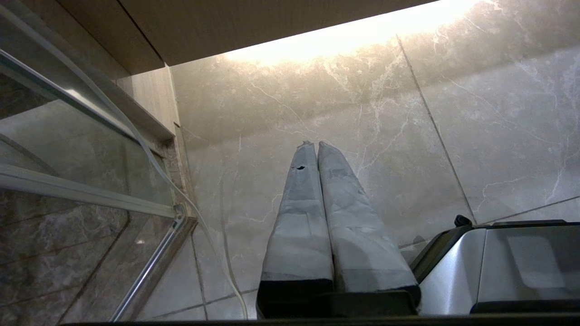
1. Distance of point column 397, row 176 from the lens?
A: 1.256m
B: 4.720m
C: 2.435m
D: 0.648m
D
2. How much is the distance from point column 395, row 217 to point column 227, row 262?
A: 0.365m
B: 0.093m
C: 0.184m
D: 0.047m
A
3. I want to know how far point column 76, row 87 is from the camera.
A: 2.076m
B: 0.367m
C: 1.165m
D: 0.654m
B
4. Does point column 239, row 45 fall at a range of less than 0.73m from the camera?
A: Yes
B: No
A
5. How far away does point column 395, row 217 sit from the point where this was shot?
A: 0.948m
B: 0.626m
B
